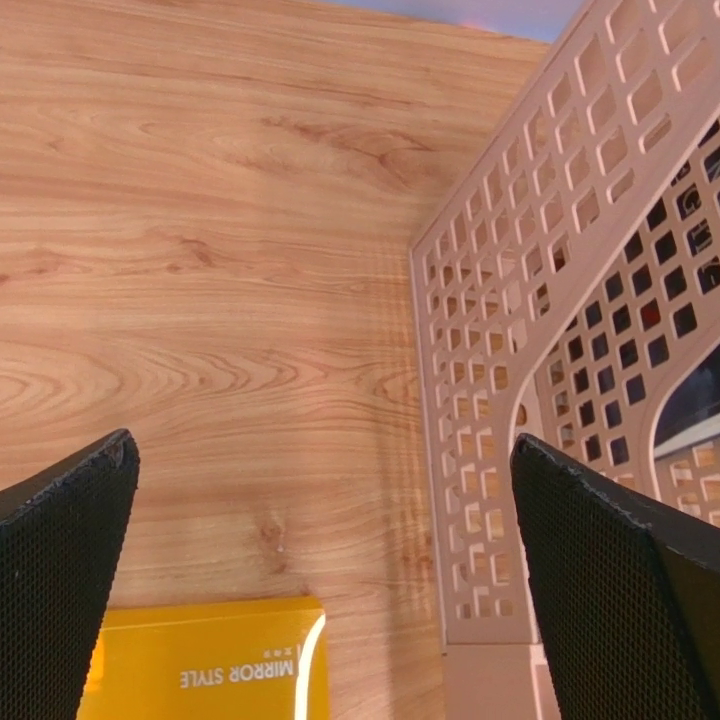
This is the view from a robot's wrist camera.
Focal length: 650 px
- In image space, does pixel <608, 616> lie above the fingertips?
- No.
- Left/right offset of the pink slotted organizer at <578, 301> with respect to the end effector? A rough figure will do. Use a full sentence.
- With respect to the gripper tips, the lateral displacement of the pink slotted organizer at <578, 301> is 10 cm to the right.
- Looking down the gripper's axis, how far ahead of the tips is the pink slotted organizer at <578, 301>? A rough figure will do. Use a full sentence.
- To be level with the pink slotted organizer at <578, 301>, the gripper must still advance 10 cm.
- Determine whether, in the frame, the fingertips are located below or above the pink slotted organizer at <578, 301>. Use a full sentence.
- The fingertips appear below the pink slotted organizer at <578, 301> in the frame.
